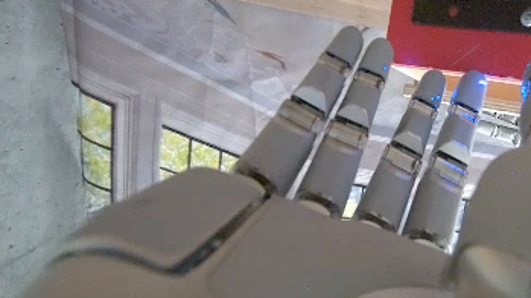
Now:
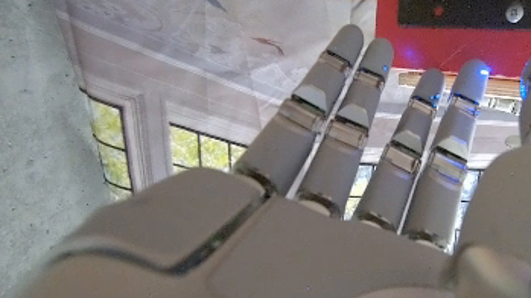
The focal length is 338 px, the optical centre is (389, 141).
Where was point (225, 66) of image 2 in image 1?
[227, 74]
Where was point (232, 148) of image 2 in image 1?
[223, 156]
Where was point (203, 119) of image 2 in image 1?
[197, 124]
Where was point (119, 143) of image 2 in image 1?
[106, 141]
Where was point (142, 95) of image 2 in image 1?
[138, 94]
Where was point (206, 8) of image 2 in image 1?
[215, 17]
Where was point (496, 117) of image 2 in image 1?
[485, 150]
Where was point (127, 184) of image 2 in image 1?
[106, 185]
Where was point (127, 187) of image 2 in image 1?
[106, 188]
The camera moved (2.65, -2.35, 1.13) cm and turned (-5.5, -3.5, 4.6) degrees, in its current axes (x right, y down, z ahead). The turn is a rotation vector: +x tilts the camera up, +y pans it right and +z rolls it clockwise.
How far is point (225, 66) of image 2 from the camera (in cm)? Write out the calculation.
Same point in image 1: (227, 74)
Lens distortion: small, but non-square pixels can throw off triangulation
Depth: about 61.1 cm
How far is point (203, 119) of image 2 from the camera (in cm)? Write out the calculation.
Same point in image 1: (197, 124)
Lens distortion: small
Without the rotation = (197, 124) rotated by (5.5, 3.5, -4.6) degrees = (220, 107)
Disparity in x = 220 - 203 = 17 px
Pixels from centre = 220 - 389 = -169 px
Depth = (focal length * move right - pixels from centre * move ahead) / disparity = (338 * 2.65 - (-169) * 1.13) / 17 = (895.7 - (-190.97)) / 17 = 1086.67 / 17 = 63.9 cm
